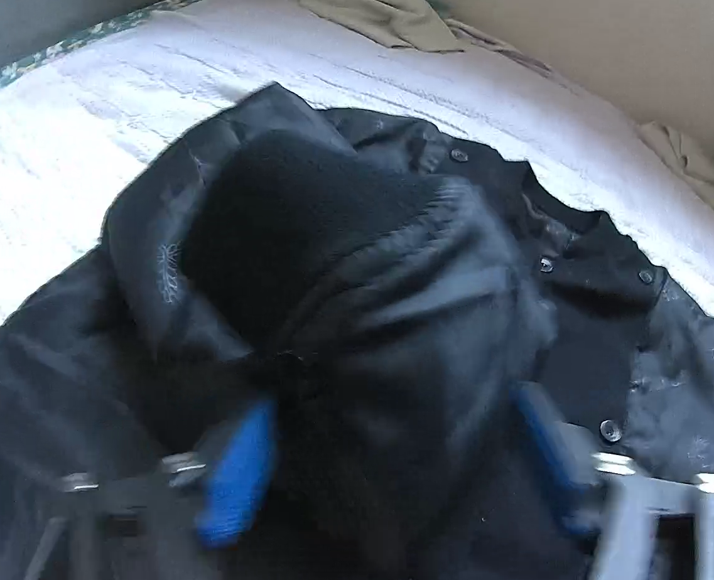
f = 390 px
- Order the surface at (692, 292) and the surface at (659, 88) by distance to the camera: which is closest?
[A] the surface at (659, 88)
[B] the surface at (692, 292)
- B
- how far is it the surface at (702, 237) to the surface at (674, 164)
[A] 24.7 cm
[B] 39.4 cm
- A
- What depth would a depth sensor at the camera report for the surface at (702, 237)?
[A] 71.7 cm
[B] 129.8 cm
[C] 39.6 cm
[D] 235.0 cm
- C
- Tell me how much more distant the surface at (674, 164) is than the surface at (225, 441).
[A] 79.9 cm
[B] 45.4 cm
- B
